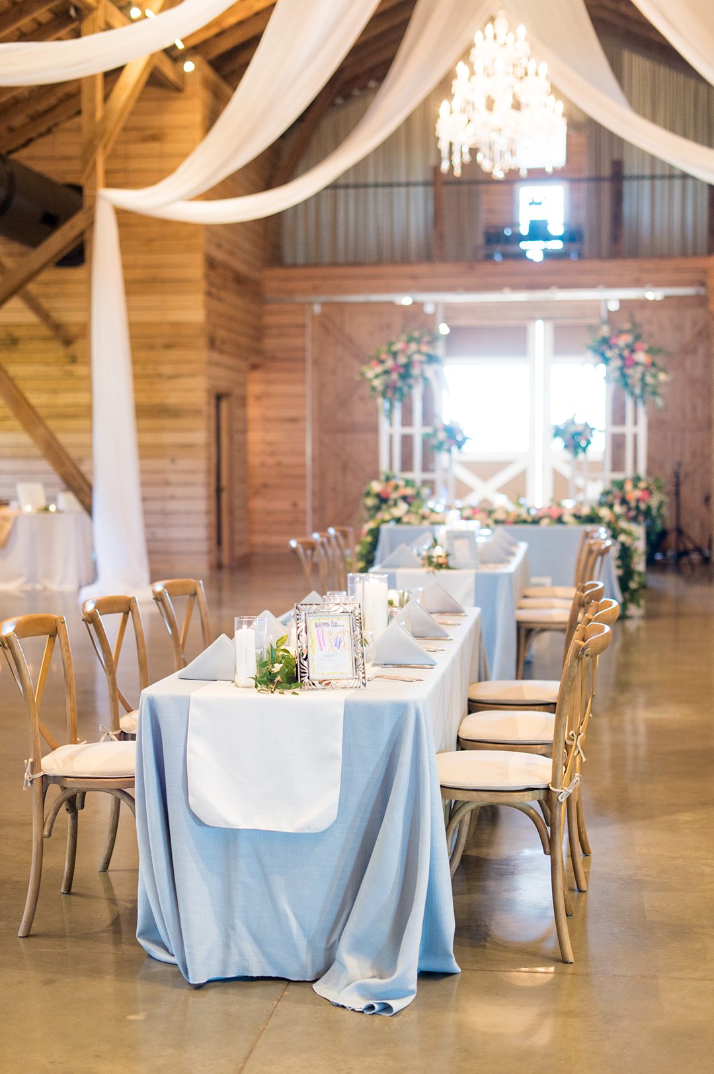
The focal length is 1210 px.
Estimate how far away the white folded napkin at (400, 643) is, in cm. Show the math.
Opposite edges: (372, 660), (436, 660)
Real size ≈ 18.5 cm
Size in the image = 436 - 372 = 64 px
Distance from the camera = focal length × real size / size in the image = 1210 × 18.5 / 64 = 349.8 cm
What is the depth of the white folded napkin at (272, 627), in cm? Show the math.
Opposite edges: (263, 611), (274, 644)
Real size ≈ 9.9 cm
Size in the image = √((274 - 263)² + (644 - 611)²) = 35 px
Distance from the camera = focal length × real size / size in the image = 1210 × 9.9 / 35 = 342.3 cm
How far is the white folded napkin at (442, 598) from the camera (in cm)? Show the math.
Opposite edges: (429, 579), (463, 614)
Real size ≈ 18.8 cm
Size in the image = √((463 - 429)² + (614 - 579)²) = 49 px
Distance from the camera = focal length × real size / size in the image = 1210 × 18.8 / 49 = 464.2 cm
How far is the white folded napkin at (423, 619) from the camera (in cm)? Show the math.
Opposite edges: (408, 601), (446, 639)
Real size ≈ 17.9 cm
Size in the image = √((446 - 408)² + (639 - 601)²) = 54 px
Distance from the camera = focal length × real size / size in the image = 1210 × 17.9 / 54 = 401.1 cm
